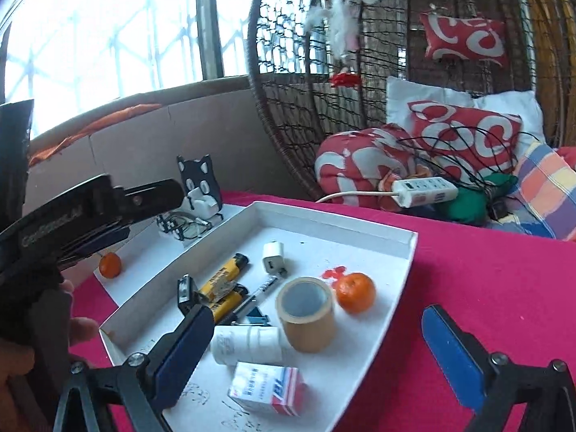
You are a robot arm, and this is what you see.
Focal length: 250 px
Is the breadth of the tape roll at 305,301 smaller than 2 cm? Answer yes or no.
No.
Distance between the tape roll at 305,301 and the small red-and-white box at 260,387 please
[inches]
3.2
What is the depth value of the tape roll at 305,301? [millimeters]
205
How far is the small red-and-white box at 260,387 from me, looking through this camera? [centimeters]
15.1
